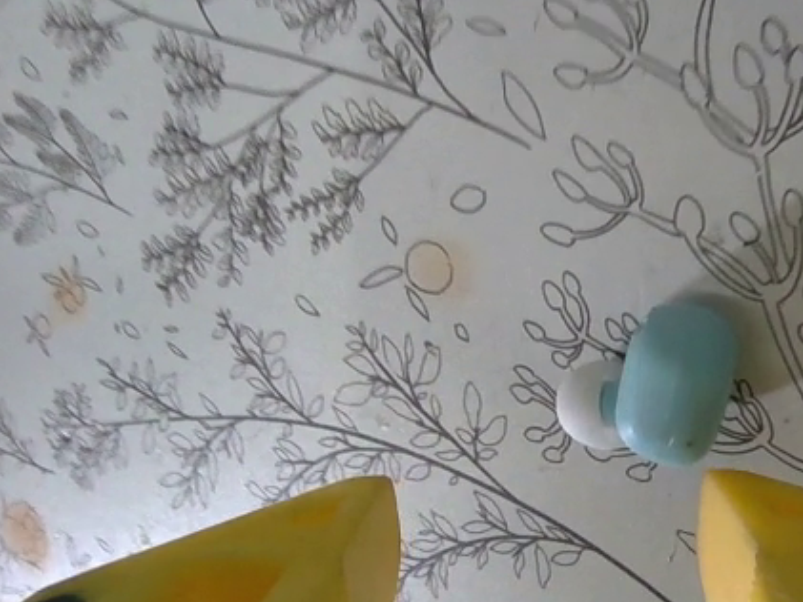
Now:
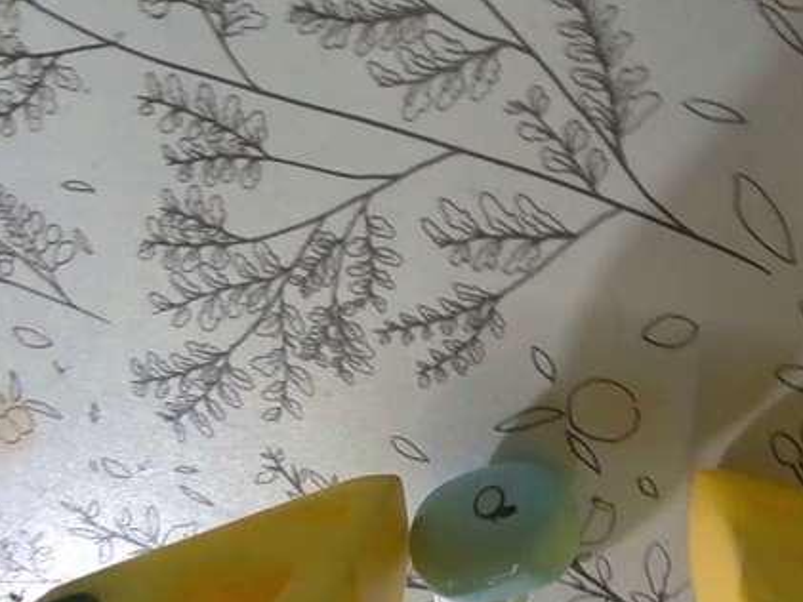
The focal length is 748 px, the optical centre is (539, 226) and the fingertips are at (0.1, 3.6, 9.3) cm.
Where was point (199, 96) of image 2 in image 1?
[186, 45]
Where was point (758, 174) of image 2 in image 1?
[516, 71]
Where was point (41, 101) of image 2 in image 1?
[101, 58]
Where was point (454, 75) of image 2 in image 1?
[330, 16]
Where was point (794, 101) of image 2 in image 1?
[535, 15]
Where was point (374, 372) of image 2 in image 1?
[285, 243]
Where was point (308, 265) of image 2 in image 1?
[246, 163]
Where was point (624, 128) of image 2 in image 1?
[431, 44]
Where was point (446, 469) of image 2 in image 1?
[330, 321]
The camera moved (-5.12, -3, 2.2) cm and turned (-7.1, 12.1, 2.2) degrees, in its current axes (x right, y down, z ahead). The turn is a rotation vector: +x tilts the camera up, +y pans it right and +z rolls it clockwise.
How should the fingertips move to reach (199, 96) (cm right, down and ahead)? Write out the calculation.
Match in image 1: (186, 45)
Lens distortion: small
Corrected for the turn = (186, 45) rotated by (7.1, -12.1, -2.2) degrees = (-64, -71)
Disparity in x = -64 - 199 = -263 px
Pixels from centre = -64 - 539 = -603 px
Depth = (focal length * move right - pixels from centre * move ahead) / disparity = (748 * (-5.12) - (-603) * 2.2) / (-263) = (-3829.76 - (-1326.6)) / (-263) = -2503.16 / (-263) = 9.5 cm
Right of the camera = (x - centre x) * depth / focal length = (199 - 539) * 9.5 / 748 = -4.3 cm
Down from the camera = (y - centre y) * depth / focal length = (96 - 226) * 9.5 / 748 = -1.7 cm
Offset = (right, down, depth) - fingertips = (-4.3, -1.7, 9.5) - (0.1, 3.6, 9.3) = (-4.4, -5.3, 0.2) cm
If I closed now, would that point be between the fingertips? no
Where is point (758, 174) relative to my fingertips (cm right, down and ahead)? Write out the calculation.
Match in image 1: (516, 71)
Lens distortion: small
Corrected for the turn = (516, 71) rotated by (7.1, -12.1, -2.2) degrees = (342, -31)
Disparity in x = 342 - 758 = -416 px
Pixels from centre = 342 - 539 = -197 px
Depth = (focal length * move right - pixels from centre * move ahead) / disparity = (748 * (-5.12) - (-197) * 2.2) / (-416) = (-3829.76 - (-433.4)) / (-416) = -3396.36 / (-416) = 8.2 cm
Right of the camera = (x - centre x) * depth / focal length = (758 - 539) * 8.2 / 748 = 2.4 cm
Down from the camera = (y - centre y) * depth / focal length = (174 - 226) * 8.2 / 748 = -0.6 cm
Offset = (right, down, depth) - fingertips = (2.4, -0.6, 8.2) - (0.1, 3.6, 9.3) = (2.3, -4.2, -1.1) cm
If I closed now, would that point be between the fingertips? no
